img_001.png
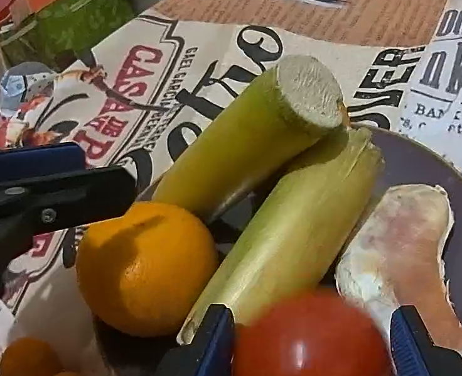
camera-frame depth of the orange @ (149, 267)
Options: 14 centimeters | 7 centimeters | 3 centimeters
14 centimeters

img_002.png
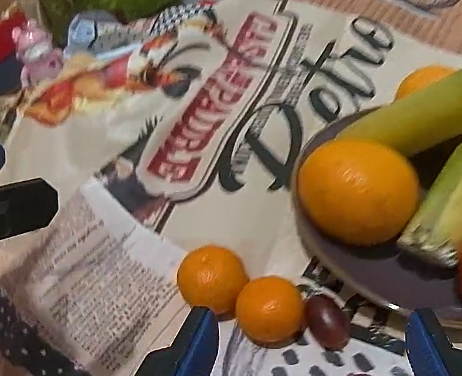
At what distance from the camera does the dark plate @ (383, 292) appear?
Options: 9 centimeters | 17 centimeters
17 centimeters

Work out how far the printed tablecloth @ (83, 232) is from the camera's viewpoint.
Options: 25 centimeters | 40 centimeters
25 centimeters

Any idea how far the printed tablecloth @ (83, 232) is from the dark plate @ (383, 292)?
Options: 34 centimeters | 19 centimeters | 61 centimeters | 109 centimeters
19 centimeters

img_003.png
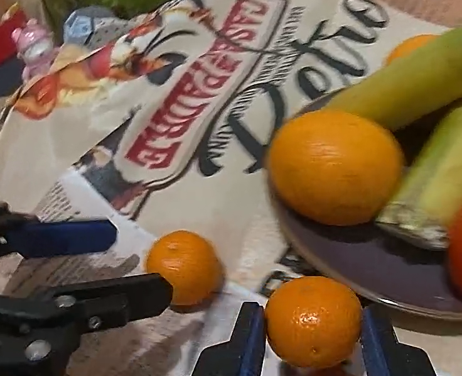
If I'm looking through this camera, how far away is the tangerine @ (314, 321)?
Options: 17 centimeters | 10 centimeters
10 centimeters

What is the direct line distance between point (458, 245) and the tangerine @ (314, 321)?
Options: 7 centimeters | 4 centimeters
7 centimeters

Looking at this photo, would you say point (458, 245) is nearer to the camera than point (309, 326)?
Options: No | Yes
No

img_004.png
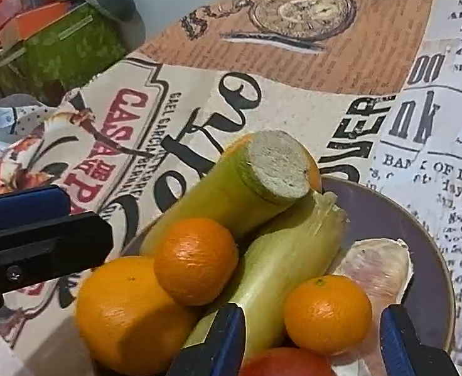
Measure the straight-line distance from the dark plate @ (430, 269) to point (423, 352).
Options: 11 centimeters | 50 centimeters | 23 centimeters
11 centimeters

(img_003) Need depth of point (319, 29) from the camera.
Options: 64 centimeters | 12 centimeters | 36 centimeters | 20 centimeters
36 centimeters

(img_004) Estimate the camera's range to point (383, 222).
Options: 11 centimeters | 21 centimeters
21 centimeters

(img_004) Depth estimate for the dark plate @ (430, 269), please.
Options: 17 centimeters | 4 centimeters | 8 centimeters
17 centimeters

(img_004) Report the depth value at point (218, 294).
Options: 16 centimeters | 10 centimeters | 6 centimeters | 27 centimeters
16 centimeters

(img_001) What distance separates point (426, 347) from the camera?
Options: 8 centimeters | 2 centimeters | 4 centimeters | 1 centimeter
8 centimeters

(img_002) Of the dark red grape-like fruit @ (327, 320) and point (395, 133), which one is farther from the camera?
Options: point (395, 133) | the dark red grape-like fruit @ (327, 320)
point (395, 133)

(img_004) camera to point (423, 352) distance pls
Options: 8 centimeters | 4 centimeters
8 centimeters

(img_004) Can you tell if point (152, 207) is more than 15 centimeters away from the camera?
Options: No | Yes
Yes

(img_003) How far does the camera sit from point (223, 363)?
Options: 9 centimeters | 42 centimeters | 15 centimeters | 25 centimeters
9 centimeters

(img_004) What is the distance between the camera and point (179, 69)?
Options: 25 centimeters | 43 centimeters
43 centimeters

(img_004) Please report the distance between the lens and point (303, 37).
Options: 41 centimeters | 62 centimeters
41 centimeters

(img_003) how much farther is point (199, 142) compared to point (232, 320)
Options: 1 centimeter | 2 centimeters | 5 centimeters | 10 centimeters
10 centimeters

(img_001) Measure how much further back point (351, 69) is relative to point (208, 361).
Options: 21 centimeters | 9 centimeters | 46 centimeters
21 centimeters

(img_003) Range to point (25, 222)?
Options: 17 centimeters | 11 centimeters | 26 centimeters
17 centimeters

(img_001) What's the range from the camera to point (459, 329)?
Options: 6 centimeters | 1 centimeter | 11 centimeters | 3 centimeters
11 centimeters

